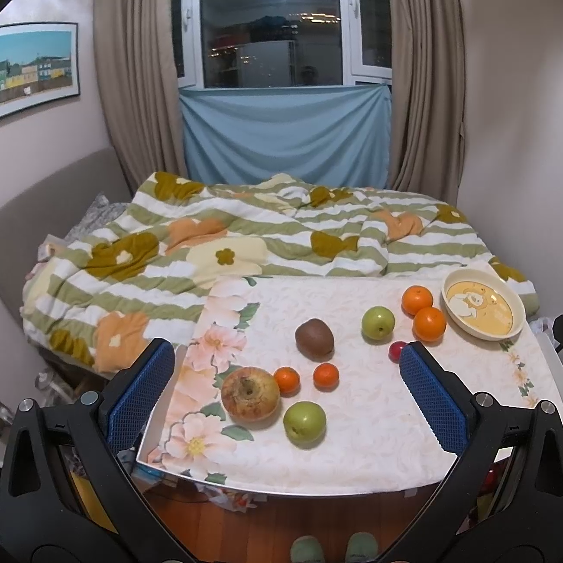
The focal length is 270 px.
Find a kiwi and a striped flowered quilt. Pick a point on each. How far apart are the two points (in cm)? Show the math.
Kiwi: at (312, 335), depth ≈ 37.9 cm
Striped flowered quilt: at (137, 280), depth ≈ 85.1 cm
Offset in the image plane ≈ 58.0 cm
Depth offset = 85.1 - 37.9 = 47.2 cm
Distance = √(offset in the image plane² + depth offset²) = √(58.0² + 47.2²) = 74.8 cm
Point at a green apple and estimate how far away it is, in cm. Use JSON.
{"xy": [305, 419], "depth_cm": 26.4}
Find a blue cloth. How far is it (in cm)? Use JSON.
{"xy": [327, 135], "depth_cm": 149.1}
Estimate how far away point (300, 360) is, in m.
0.386
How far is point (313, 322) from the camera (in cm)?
39.6
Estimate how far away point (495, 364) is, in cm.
32.8
